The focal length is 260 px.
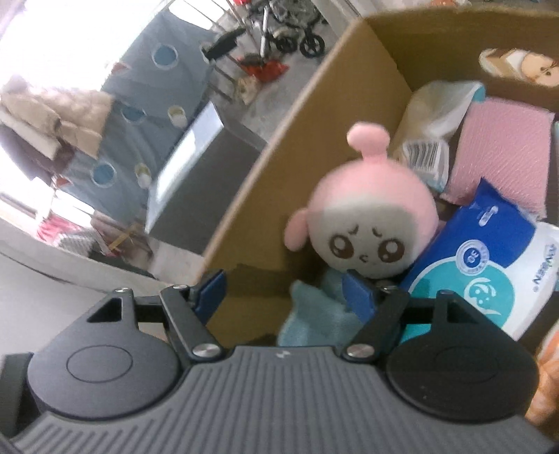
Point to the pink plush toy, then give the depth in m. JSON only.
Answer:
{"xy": [374, 224], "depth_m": 0.164}

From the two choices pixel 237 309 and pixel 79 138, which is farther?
pixel 79 138

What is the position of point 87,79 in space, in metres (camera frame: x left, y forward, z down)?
(1.718, 1.591, -1.175)

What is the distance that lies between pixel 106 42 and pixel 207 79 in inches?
42.07

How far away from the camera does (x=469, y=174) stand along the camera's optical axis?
17.2cm

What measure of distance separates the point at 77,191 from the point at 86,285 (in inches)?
44.36

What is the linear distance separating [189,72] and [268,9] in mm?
959

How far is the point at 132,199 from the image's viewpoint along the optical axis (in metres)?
2.031

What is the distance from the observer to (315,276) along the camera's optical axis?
9.43 inches

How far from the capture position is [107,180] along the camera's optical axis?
1.839 m

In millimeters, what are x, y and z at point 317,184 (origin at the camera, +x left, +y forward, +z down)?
(-27, 216, -23)

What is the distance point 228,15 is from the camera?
69.95 inches

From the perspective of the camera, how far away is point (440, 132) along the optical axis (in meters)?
0.183

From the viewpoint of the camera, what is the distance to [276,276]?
0.218 m

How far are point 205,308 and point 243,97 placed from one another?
2.042m

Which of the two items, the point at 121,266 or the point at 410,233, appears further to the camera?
the point at 121,266

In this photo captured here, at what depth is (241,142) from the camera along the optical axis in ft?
3.039

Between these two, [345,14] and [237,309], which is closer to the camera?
[237,309]
